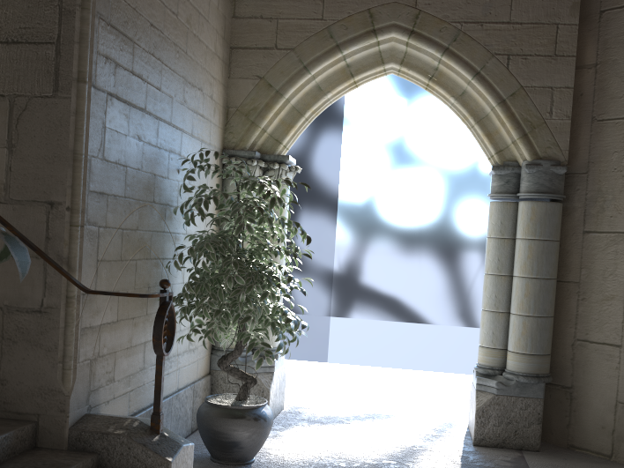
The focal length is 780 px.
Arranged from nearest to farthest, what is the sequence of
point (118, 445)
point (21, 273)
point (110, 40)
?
point (21, 273)
point (118, 445)
point (110, 40)

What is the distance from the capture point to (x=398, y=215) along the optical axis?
6.71m

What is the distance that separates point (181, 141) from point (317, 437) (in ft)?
6.36

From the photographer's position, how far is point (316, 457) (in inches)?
166

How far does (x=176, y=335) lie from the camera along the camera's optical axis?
4255mm

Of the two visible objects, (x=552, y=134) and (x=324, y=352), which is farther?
(x=324, y=352)

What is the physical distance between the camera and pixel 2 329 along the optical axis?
3020mm

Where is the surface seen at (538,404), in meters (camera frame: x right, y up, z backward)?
(1.37, -1.03, -4.67)

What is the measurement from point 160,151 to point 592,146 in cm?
265

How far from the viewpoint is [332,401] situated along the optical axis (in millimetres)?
5850

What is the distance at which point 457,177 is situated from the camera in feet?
21.8

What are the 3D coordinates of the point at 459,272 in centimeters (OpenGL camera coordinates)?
(126, -33, -662)

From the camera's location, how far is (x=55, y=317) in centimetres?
299

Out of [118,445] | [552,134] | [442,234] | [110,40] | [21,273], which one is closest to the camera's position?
[21,273]

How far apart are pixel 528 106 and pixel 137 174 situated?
8.07 feet

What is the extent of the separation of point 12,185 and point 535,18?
3235mm

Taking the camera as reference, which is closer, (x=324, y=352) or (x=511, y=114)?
(x=511, y=114)

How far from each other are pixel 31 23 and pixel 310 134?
3.95m

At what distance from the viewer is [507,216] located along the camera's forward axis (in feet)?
16.0

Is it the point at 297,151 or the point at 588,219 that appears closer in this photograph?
the point at 588,219

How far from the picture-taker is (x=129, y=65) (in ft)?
11.2

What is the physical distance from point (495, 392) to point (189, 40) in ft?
8.89

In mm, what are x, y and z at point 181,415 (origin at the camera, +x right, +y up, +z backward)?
(-738, -1023, -4352)
